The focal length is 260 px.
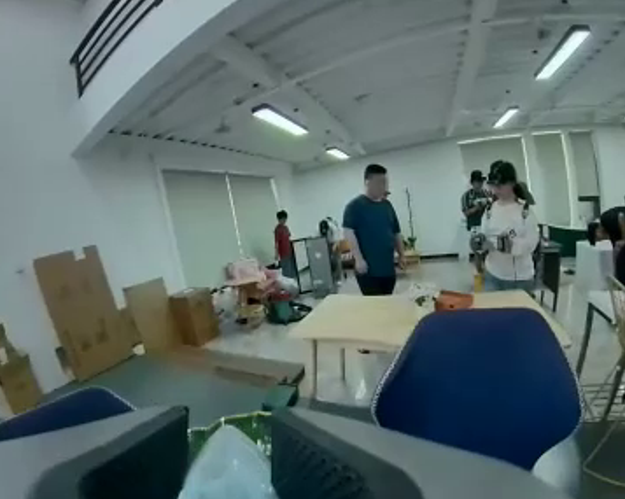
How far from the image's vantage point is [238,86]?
2.635 metres

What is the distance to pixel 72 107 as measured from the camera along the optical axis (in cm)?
210.0

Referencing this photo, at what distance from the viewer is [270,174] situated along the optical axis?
6.336m

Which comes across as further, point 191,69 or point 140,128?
point 140,128

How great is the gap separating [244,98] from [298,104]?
801mm

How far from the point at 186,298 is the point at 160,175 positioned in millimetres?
1831

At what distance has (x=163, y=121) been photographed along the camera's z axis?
2.852 meters

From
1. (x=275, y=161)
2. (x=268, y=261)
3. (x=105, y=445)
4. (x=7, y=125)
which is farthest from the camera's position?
(x=275, y=161)

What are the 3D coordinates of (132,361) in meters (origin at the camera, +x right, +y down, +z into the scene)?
(-1.918, 1.220, 2.250)

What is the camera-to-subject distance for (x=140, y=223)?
294.2 cm

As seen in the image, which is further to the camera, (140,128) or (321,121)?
(321,121)

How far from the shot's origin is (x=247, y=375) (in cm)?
199.5

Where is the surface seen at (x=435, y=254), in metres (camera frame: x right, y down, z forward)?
(2.830, 0.079, 6.197)

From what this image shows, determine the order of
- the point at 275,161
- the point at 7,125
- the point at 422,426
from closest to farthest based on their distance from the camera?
the point at 422,426 → the point at 7,125 → the point at 275,161

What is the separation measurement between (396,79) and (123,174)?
365.9cm

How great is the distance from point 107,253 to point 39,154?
135.5cm

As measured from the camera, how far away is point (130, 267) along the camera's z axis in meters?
2.705

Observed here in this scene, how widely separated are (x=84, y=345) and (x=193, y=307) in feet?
4.700

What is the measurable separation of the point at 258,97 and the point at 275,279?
282.3 centimetres

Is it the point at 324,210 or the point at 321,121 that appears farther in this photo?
the point at 324,210

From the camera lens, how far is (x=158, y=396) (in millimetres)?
1609

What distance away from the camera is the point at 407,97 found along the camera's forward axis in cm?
381.8

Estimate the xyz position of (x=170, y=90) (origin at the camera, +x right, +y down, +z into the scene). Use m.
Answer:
(-1.307, -1.667, 2.233)
